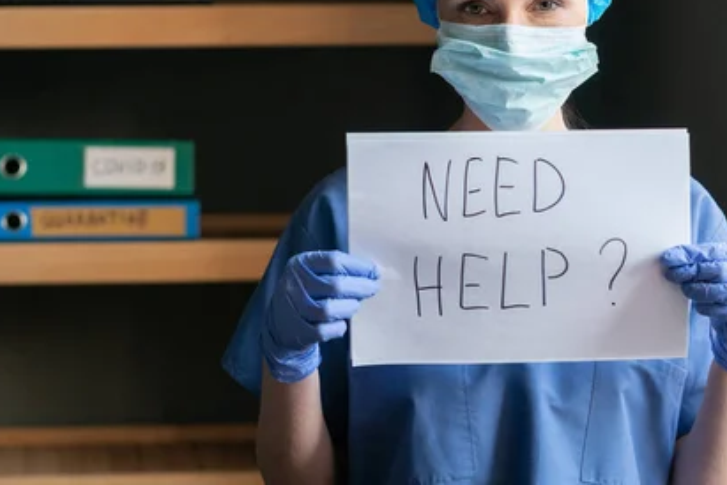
lens-to-surgical face mask at (513, 69) distance (metres): 2.08
